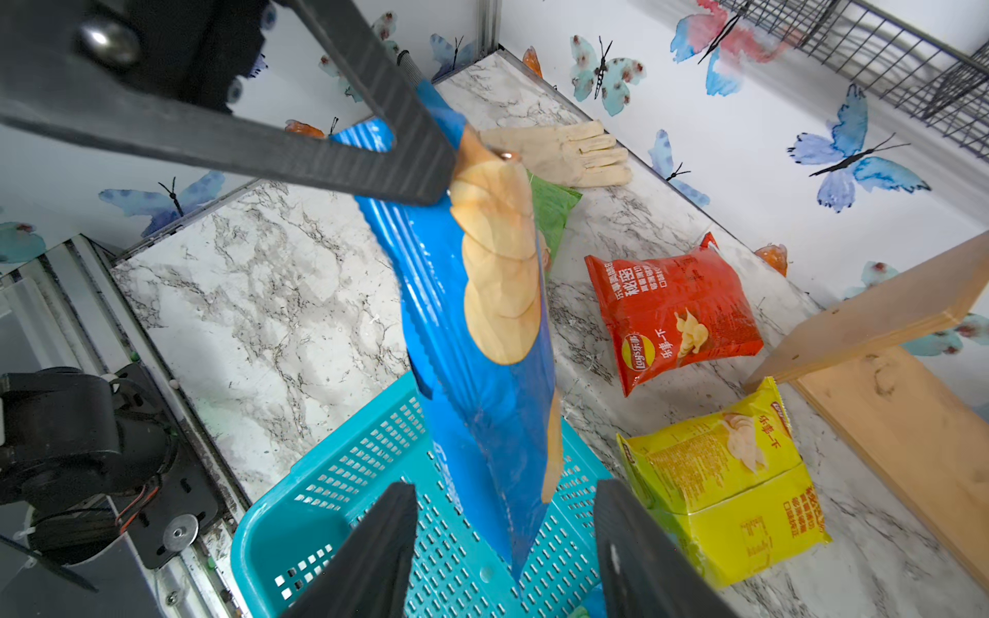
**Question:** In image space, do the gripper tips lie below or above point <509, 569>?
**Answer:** above

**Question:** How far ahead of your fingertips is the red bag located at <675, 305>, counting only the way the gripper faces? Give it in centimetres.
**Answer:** 30.8

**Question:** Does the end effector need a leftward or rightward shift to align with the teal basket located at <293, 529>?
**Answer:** left

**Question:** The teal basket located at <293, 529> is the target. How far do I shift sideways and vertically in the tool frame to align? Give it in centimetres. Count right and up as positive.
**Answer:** -18.1, -21.2

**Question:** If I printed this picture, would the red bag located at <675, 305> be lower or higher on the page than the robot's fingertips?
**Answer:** higher

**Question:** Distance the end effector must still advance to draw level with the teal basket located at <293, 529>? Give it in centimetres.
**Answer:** 12.7

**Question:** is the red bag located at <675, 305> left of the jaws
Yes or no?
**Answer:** no

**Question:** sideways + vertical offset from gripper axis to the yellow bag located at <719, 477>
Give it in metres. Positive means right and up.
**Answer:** 0.219, -0.207

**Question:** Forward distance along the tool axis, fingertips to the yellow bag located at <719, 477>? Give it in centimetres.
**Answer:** 17.6

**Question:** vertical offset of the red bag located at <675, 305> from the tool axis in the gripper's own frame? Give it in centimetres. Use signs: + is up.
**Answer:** -9.4

